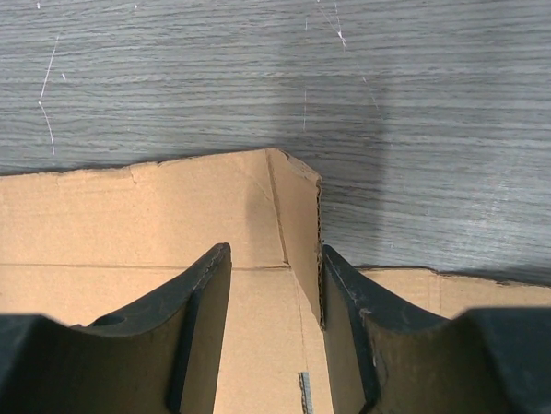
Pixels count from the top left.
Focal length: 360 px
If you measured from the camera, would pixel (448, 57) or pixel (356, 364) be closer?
pixel (356, 364)
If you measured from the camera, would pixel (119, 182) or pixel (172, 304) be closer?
pixel (172, 304)
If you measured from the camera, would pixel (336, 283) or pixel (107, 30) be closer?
pixel (336, 283)
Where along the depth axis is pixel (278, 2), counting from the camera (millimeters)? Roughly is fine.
147mm
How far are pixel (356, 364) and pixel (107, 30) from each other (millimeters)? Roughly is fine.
183mm
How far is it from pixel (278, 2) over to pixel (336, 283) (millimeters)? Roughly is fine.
116mm
